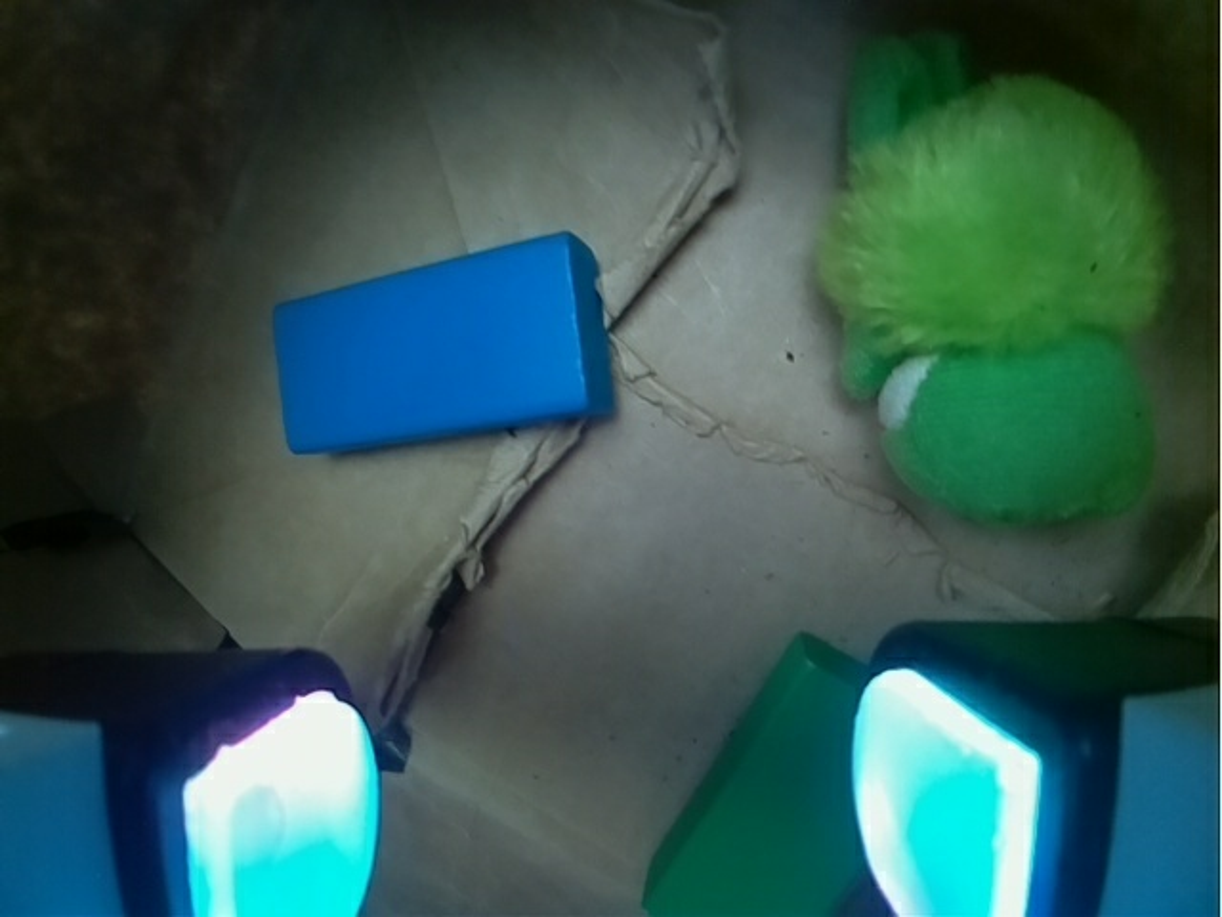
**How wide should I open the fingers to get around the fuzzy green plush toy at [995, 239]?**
47 mm.

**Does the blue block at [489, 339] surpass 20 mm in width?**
Yes.

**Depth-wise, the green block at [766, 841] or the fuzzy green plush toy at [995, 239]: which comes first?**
The fuzzy green plush toy.

